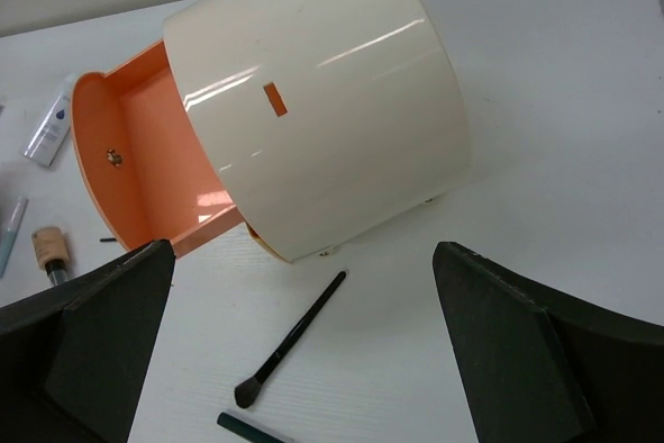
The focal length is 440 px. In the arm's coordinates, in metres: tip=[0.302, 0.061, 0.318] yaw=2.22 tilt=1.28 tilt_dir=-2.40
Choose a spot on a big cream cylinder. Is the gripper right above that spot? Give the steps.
Big cream cylinder: pixel (312, 72)
Going straight down, the gripper lands at: (408, 334)
Offset right in the picture ≈ -0.018 m
Offset up in the picture ≈ 0.138 m
Picture right, in the arm's axes = (cos(yaw), sin(yaw)) = (cos(2.22), sin(2.22)) = (-0.605, 0.797)
Picture up, in the arm's axes = (-sin(yaw), cos(yaw)) = (-0.797, -0.605)
Move = offset right × picture right + offset up × picture up = -0.018 × (-0.605, 0.797) + 0.138 × (-0.797, -0.605) = (-0.099, -0.098) m
Goal = tip + move = (0.302, 0.061) + (-0.099, -0.098) = (0.203, -0.037) m
Distance to move = √((-0.099)² + (-0.098)²) = 0.139 m
Lined up (within 0.02 m)? 0.139 ≥ 0.02, so no
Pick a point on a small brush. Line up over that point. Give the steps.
Small brush: pixel (248, 389)
Going straight down, the gripper lands at: (408, 334)
Offset right in the picture ≈ -0.162 m
Offset up in the picture ≈ -0.049 m
Picture right, in the arm's axes = (cos(yaw), sin(yaw)) = (cos(2.22), sin(2.22)) = (-0.605, 0.797)
Picture up, in the arm's axes = (-sin(yaw), cos(yaw)) = (-0.797, -0.605)
Move = offset right × picture right + offset up × picture up = -0.162 × (-0.605, 0.797) + (-0.049) × (-0.797, -0.605) = (0.137, -0.099) m
Goal = tip + move = (0.302, 0.061) + (0.137, -0.099) = (0.439, -0.038) m
Distance to move = √(0.137² + (-0.099)²) = 0.169 m
Lined up before moving (within 0.02 m)? 0.169 ≥ 0.02, so no
